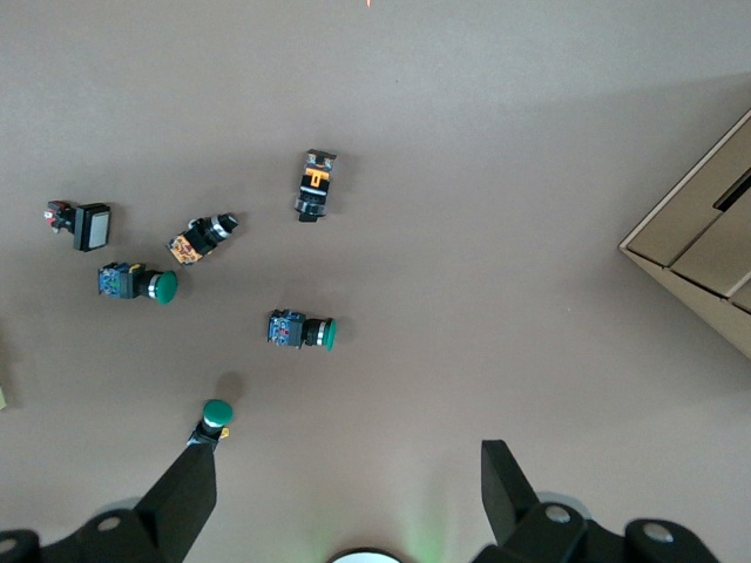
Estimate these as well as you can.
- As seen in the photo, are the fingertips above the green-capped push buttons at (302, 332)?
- No.
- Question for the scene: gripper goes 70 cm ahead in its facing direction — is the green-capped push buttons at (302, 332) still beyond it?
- no
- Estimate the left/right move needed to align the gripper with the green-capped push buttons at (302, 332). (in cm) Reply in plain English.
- About 7.6 cm left, I think.
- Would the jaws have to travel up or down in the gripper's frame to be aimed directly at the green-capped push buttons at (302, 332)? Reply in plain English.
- Move the gripper down.
